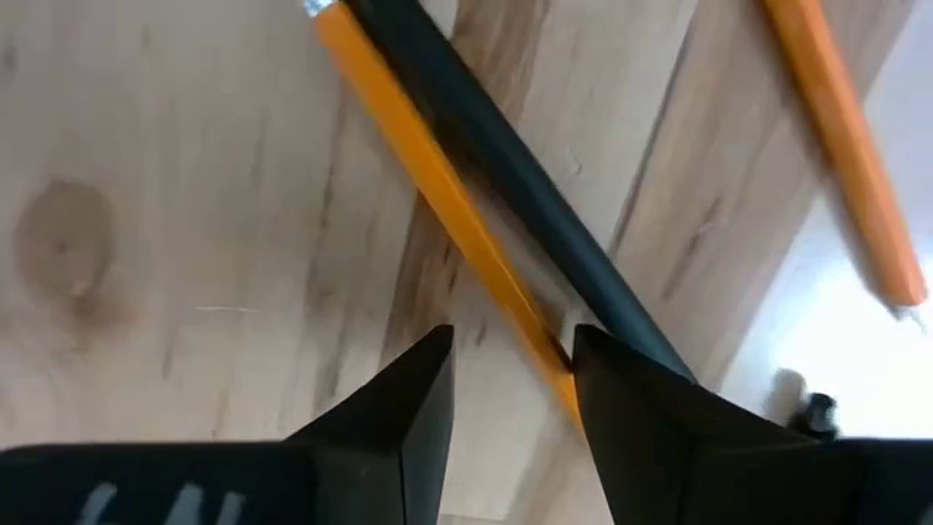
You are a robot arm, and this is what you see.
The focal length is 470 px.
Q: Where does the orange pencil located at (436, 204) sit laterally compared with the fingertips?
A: left 18 mm
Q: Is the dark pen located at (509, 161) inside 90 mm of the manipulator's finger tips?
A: yes
